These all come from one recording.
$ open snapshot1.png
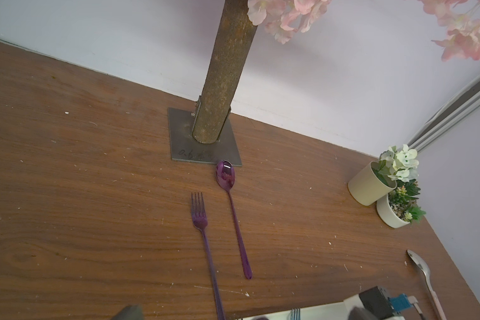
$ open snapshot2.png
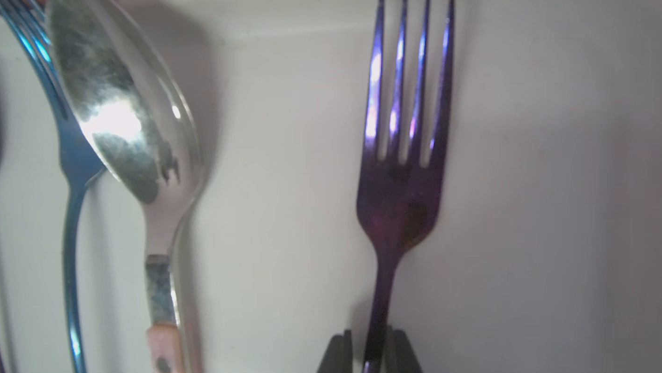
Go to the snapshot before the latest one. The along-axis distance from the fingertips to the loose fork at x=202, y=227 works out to 231 millimeters.
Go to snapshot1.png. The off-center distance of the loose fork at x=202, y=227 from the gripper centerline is 69 millimeters to the left.
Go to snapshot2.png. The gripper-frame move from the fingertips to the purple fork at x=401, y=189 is 12 millimeters to the right, 44 millimeters up and 14 millimeters forward.
